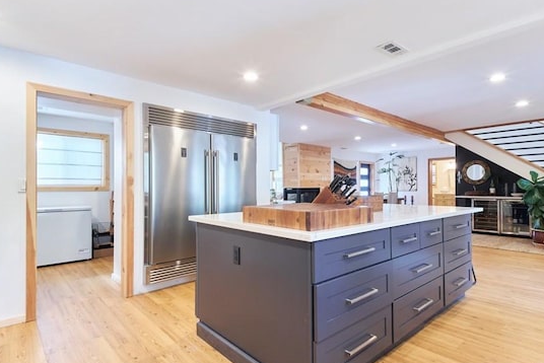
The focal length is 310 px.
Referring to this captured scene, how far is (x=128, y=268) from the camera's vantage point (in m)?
3.08

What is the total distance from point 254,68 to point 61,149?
3.86m

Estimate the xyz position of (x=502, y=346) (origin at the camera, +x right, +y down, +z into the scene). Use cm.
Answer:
(156, 112, 202)

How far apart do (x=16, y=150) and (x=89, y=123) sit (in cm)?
303

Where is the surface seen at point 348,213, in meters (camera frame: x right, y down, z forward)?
(0.43, 0.18, 1.71)

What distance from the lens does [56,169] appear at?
491 cm

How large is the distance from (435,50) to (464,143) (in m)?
5.26

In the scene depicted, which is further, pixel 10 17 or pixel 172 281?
pixel 172 281

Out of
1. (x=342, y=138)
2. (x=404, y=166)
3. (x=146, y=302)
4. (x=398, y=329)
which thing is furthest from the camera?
(x=404, y=166)

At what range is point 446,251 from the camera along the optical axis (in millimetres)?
2488

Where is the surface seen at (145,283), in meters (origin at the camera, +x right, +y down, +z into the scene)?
(-1.30, 1.06, 3.18)

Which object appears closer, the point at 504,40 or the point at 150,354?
the point at 150,354

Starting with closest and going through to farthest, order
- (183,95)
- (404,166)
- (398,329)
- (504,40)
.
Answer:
1. (398,329)
2. (504,40)
3. (183,95)
4. (404,166)

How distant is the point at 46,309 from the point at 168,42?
2539 millimetres

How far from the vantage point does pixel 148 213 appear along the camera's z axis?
10.4 feet

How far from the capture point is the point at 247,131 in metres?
4.03

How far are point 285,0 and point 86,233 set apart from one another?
433 centimetres

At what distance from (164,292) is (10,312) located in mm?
1225

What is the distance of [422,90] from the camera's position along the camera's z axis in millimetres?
3666

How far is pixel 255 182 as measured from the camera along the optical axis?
4069 mm

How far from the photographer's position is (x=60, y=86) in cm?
273

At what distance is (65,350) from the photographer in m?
2.05

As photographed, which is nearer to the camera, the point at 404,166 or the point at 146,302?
the point at 146,302
